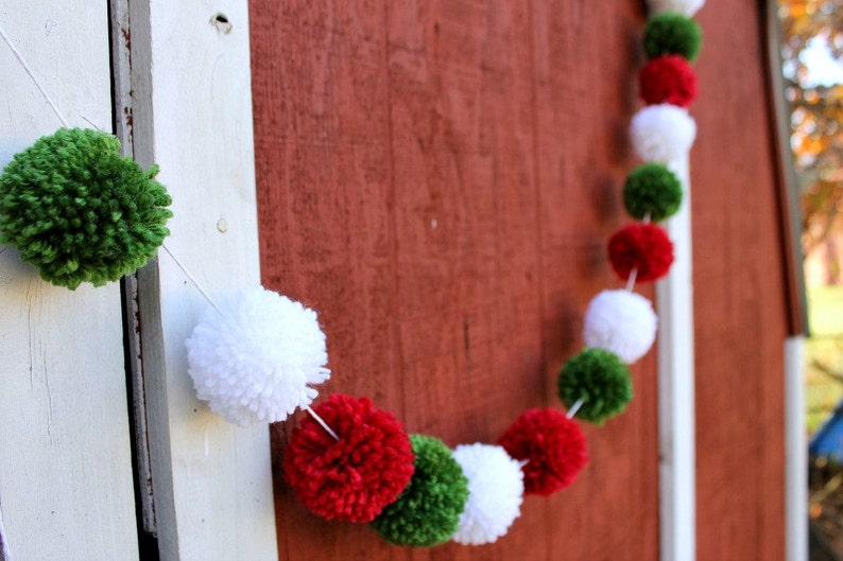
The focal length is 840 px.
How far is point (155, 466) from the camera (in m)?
0.44
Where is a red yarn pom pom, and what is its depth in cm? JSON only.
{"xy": [348, 460], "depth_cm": 46.2}
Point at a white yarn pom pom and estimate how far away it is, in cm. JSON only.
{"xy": [257, 356], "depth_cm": 41.3}
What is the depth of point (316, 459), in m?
0.46
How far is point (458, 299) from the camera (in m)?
0.63
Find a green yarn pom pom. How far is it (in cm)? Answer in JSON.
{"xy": [426, 498], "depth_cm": 49.9}
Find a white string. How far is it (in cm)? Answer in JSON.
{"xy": [192, 279], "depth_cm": 43.6}
